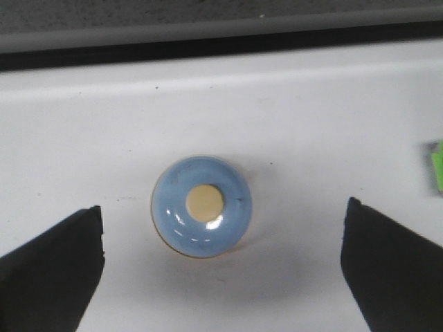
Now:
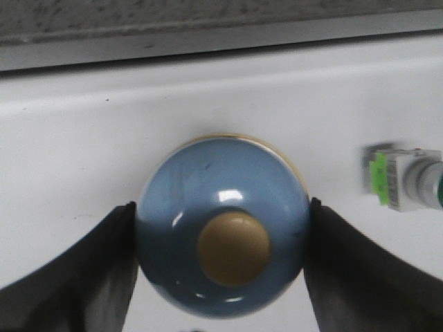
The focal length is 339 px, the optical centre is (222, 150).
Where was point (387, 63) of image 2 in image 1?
[436, 60]
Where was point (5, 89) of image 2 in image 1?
[65, 75]
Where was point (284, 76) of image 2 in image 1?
[329, 70]
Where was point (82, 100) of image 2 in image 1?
[133, 87]
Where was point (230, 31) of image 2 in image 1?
out of view
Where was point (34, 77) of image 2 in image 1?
[93, 66]
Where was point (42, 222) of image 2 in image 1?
[84, 203]
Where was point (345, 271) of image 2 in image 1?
on the gripper
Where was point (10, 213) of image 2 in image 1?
[54, 192]
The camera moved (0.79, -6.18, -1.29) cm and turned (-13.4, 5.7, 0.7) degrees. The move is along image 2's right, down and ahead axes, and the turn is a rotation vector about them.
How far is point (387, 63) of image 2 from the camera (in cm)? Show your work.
Match in image 1: (436, 60)
Lens distortion: small
Corrected for the turn = (436, 60) rotated by (13.4, -5.7, -0.7) degrees = (407, -27)
Parallax in y = -27 − 63 = -90 px
Pixels from centre = -27 − 150 = -177 px
Depth = (focal length × move down − pixels from centre × move ahead) / parallax = (339 × (-6.18) − (-177) × (-1.29)) / (-90) = (-2095.02 − 228.33) / (-90) = -2323.35 / (-90) = 25.8 cm
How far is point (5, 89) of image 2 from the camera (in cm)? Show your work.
Match in image 1: (65, 75)
Lens distortion: small
Corrected for the turn = (65, 75) rotated by (13.4, -5.7, -0.7) degrees = (4, -19)
Parallax in y = -19 − 89 = -108 px
Pixels from centre = -19 − 150 = -169 px
Depth = (focal length × move down − pixels from centre × move ahead) / parallax = (339 × (-6.18) − (-169) × (-1.29)) / (-108) = (-2095.02 − 218.01) / (-108) = -2313.03 / (-108) = 21.4 cm
